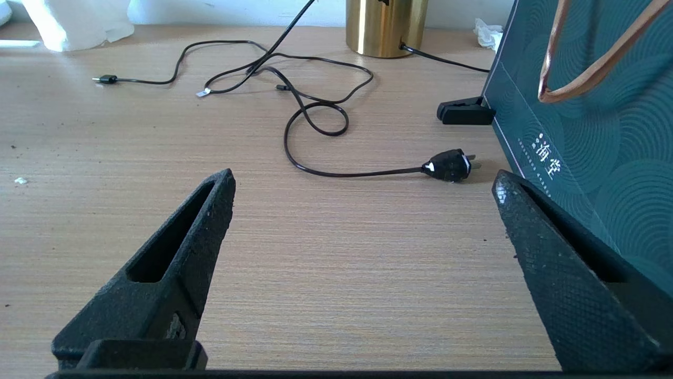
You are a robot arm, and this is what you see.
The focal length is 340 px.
Estimate the true distance between the bulky plug located at (449, 165) and point (467, 266). In mm, please. Leave out the unit.
Answer: 93
Give the depth of the bulky plug located at (449, 165) relative to the camera. In mm, please. Leave out the unit.
Answer: 305
I want to know how far point (40, 191) is from the camera. In mm, please. Leave out the unit.
Answer: 309
Quick one: depth of point (586, 245)? In mm, please. Leave out the unit.
Answer: 80
Distance of point (467, 266) from the lens? In mm, please. Leave out the unit.
Answer: 258
